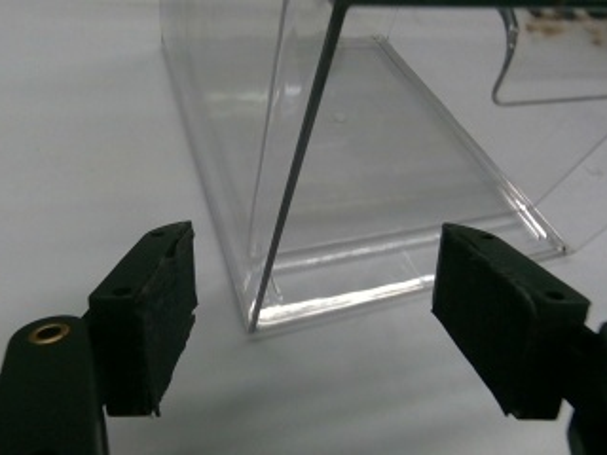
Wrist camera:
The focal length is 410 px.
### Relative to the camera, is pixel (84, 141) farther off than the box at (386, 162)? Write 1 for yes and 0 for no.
0

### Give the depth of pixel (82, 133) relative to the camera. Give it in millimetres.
186 mm.

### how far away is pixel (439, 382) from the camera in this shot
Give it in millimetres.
148 mm.

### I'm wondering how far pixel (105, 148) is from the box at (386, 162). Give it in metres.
0.138 m.

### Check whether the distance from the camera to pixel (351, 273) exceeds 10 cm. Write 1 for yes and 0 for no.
1

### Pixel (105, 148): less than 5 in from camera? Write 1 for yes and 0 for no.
0

